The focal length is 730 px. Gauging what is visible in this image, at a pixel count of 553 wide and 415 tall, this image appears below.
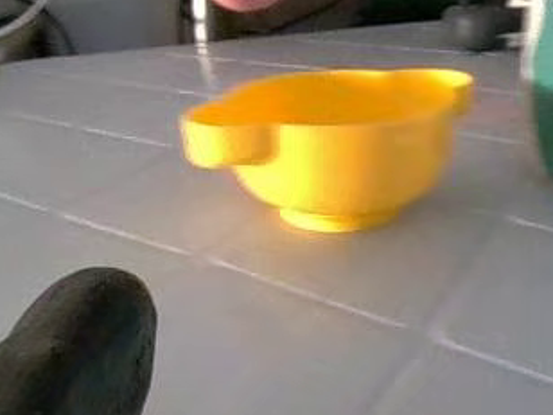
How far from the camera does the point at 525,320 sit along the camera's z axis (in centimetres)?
25.4

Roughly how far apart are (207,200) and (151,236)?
0.148 feet

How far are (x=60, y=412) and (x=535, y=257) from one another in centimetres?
26.1

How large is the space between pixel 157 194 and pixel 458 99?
0.552ft

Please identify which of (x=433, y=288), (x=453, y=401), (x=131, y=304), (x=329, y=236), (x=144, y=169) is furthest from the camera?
(x=144, y=169)

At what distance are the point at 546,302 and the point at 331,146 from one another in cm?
10.3

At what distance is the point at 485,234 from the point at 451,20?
1.294 feet

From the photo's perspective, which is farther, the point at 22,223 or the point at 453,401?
the point at 22,223

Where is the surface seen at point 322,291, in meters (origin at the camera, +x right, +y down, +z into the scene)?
(0.018, 0.034, 0.287)

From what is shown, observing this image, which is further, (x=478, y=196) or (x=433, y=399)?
(x=478, y=196)

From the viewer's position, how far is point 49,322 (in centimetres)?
8.2

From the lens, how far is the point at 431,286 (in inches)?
11.13

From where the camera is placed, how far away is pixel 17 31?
90.2 centimetres

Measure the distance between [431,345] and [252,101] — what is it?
0.539 feet

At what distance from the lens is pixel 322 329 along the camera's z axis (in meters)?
0.26

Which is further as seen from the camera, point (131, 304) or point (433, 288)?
point (433, 288)

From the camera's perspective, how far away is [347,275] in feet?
0.98

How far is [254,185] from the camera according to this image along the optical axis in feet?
1.05

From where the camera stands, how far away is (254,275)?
0.30 meters

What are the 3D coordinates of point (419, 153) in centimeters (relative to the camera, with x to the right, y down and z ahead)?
(6.1, -2.3, 30.9)

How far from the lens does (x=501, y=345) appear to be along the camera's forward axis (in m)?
0.24

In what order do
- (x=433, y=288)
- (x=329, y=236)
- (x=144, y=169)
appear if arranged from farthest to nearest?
(x=144, y=169) > (x=329, y=236) > (x=433, y=288)

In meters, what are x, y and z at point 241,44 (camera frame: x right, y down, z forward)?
(-0.034, -0.166, 0.773)
